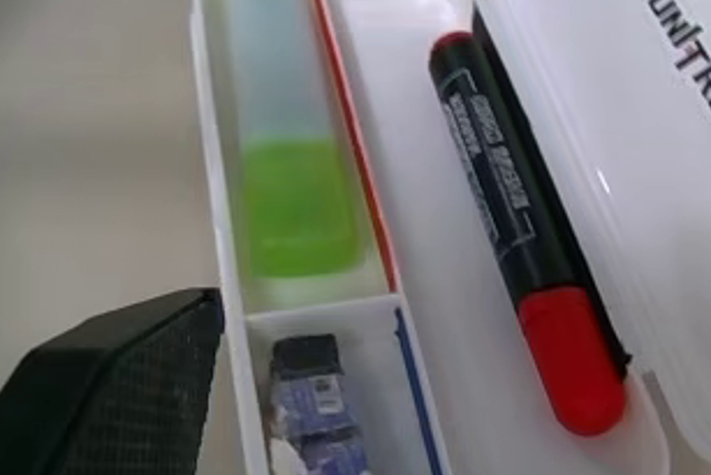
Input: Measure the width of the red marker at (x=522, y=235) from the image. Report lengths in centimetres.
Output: 1.9
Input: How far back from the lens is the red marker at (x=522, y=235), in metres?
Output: 0.225
